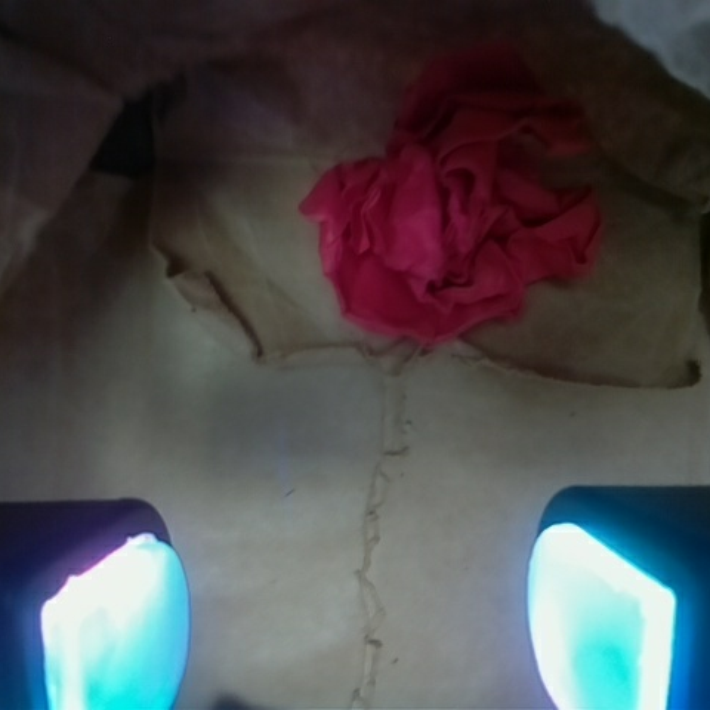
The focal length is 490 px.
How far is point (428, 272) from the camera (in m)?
0.090
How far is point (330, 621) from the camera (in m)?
0.129
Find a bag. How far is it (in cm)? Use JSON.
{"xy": [24, 295], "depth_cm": 11.3}
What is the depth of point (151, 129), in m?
0.112
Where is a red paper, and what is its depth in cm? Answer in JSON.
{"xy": [451, 238], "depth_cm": 9.3}
